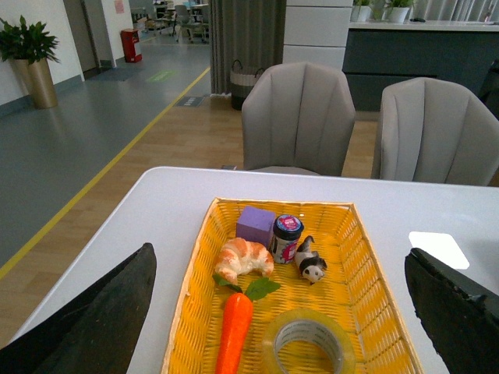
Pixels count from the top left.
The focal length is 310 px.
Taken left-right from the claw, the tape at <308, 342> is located seven centimetres to the right.
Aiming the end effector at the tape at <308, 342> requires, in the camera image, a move down.
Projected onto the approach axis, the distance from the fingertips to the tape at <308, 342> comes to eighteen centimetres.
